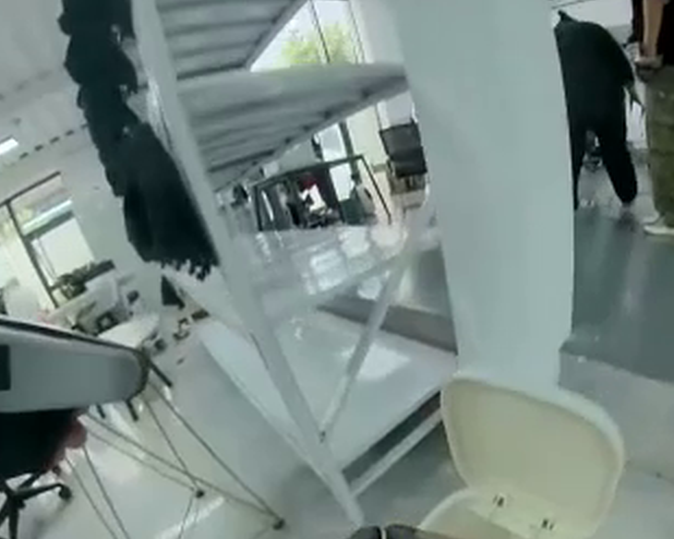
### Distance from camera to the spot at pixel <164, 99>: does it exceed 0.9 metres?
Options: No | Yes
No

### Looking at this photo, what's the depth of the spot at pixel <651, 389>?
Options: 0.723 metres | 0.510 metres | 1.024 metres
0.510 metres

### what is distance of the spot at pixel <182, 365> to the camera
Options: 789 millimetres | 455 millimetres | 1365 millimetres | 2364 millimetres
2364 millimetres

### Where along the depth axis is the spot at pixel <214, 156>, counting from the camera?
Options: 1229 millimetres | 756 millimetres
1229 millimetres

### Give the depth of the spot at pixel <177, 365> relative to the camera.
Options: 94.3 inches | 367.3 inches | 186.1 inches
94.3 inches

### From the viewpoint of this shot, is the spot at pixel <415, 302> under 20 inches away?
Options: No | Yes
No

